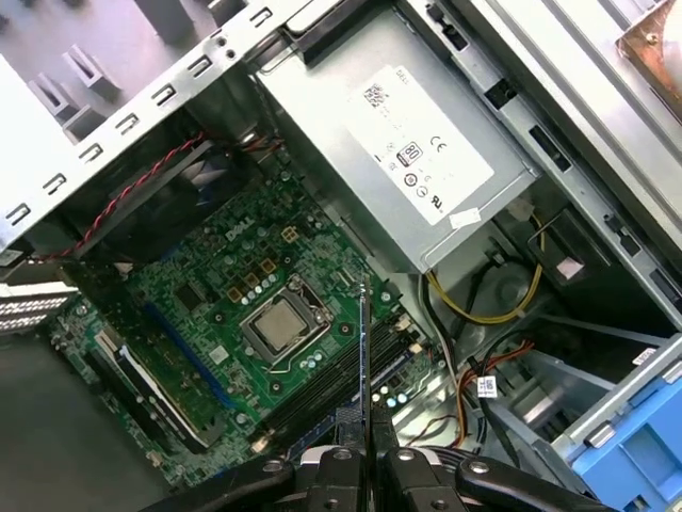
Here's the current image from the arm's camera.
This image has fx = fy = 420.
* **depth reading for the surface at (421, 396):** 36.0 cm
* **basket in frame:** N
* **processor socket visible:** Y
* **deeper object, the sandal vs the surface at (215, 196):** not in frame
